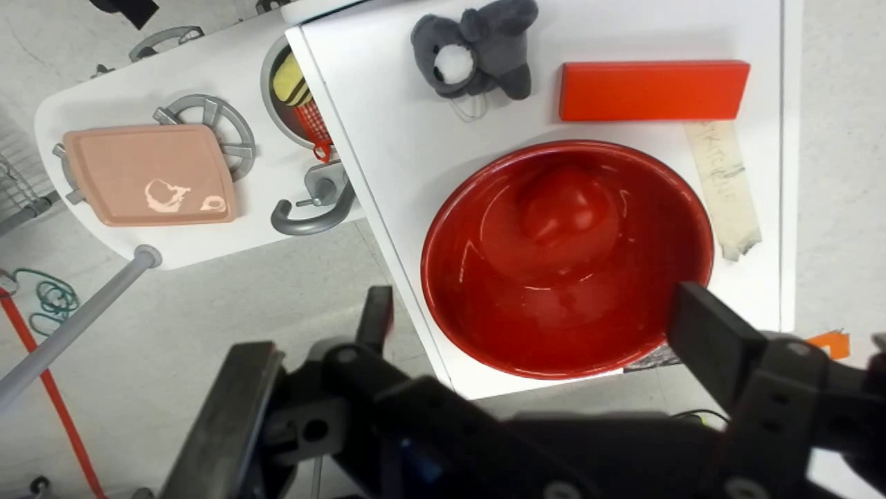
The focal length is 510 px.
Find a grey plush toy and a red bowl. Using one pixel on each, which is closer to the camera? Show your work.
Grey plush toy: pixel (478, 48), depth ≈ 24.4 cm
Red bowl: pixel (553, 339), depth ≈ 32.6 cm
Depths: 24.4 < 32.6
Answer: grey plush toy
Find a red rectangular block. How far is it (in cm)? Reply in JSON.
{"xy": [653, 91], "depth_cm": 26.6}
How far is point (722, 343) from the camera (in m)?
0.132
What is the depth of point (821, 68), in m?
1.029
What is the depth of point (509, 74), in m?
0.256
